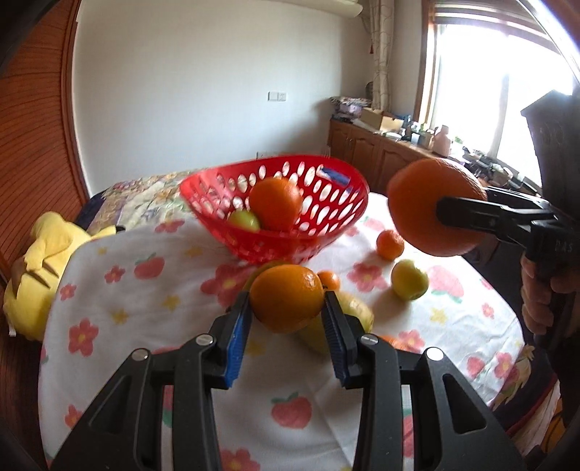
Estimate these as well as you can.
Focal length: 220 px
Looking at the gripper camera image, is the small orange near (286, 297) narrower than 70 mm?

yes

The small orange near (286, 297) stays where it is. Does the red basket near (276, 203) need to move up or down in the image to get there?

down

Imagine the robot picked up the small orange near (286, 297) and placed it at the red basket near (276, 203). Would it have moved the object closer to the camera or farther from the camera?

farther

